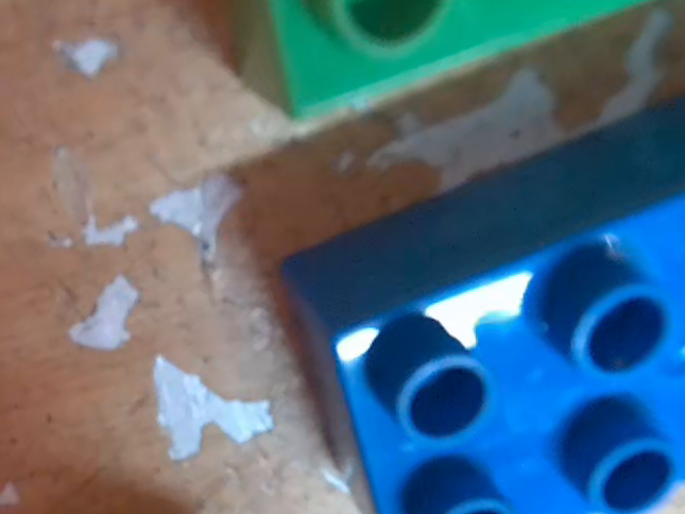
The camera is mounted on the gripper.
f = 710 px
please estimate depth for point (579, 139)
Reply in plain English.
Answer: About 3.5 in.
Check whether the distance from the camera to point (569, 408) is below 7 in.
Answer: yes
If I'm looking through this camera, how far away is point (383, 279)? Reply in plain English.
Answer: Estimated at 2.9 in.
What is the depth value of point (390, 321)? Reply in plain English.
Answer: Roughly 2.7 in from the viewpoint.
